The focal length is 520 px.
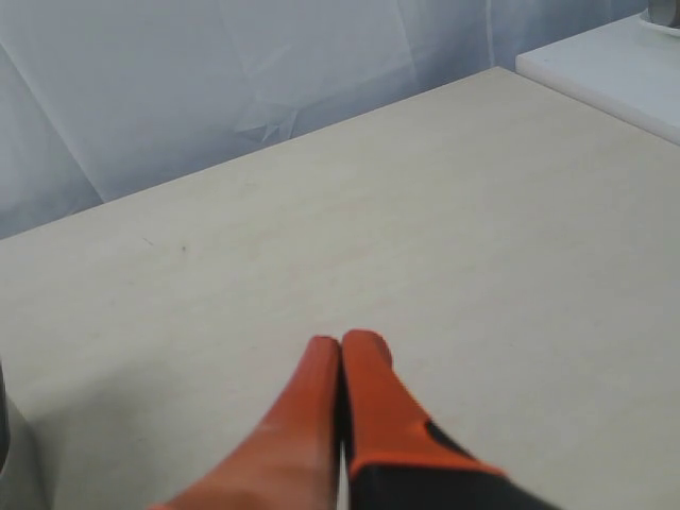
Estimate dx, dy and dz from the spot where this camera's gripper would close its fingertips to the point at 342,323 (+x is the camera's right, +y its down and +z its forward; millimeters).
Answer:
(1, 29, 244)

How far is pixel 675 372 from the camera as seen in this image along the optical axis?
27.8 centimetres

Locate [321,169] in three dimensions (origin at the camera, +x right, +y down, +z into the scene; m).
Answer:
(-0.018, -0.068, 0.553)

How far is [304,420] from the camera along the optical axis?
80mm

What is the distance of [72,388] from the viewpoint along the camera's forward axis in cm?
37.9

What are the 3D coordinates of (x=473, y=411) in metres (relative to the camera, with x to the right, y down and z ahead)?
(0.073, 0.097, 0.287)

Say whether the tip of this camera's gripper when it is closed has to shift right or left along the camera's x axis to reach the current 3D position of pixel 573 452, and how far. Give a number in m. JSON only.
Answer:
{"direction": "right", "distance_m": 0.112}

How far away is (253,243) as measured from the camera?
47.0cm

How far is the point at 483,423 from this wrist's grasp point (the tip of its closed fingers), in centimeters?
18.9

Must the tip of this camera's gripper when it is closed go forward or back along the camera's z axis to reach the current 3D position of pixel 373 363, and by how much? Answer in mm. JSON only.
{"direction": "back", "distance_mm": 21}

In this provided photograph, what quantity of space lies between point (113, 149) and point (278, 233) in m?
0.32

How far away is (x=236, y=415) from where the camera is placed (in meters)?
0.32

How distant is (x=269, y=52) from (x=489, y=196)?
13.97 inches

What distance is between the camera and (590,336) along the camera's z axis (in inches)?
12.13

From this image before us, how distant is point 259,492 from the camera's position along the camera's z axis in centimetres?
6.2

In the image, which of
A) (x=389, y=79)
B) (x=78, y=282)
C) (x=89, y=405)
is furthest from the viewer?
(x=389, y=79)

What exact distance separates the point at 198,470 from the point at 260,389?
2.29 inches

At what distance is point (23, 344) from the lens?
0.43 metres

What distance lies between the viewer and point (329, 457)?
0.07 meters

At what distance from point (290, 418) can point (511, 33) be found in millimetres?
742

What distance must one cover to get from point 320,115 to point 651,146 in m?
0.40

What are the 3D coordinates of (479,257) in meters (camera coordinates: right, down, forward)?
(0.103, 0.017, 0.385)

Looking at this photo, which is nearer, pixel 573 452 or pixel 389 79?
pixel 573 452

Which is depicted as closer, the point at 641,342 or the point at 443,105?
the point at 641,342

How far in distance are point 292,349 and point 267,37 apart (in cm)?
43.1

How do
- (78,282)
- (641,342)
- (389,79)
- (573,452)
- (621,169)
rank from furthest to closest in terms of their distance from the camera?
(389,79)
(78,282)
(621,169)
(641,342)
(573,452)
